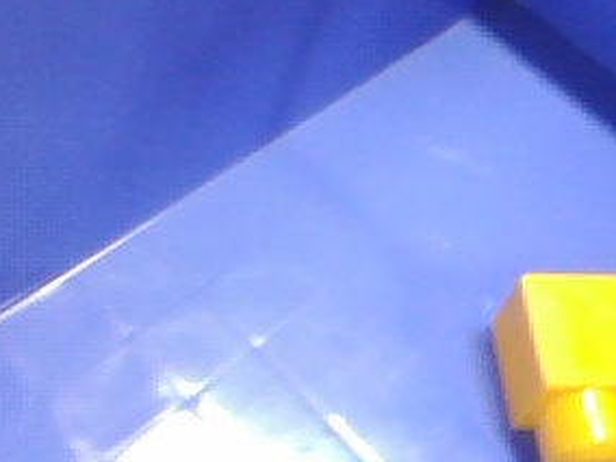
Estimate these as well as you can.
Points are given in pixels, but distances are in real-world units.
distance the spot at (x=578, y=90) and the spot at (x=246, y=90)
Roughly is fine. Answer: Best guess: 6 inches.
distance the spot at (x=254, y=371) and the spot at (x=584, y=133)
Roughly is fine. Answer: Best guess: 6 inches.
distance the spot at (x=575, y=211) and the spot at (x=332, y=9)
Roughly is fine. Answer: Best guess: 4 inches.
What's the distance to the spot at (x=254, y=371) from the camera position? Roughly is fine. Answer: Around 13 inches.
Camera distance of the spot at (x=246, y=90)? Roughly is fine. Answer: Its depth is about 14 inches.
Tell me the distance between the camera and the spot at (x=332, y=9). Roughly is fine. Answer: The spot at (x=332, y=9) sits about 14 inches away.
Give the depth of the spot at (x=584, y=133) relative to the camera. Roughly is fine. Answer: Around 16 inches.
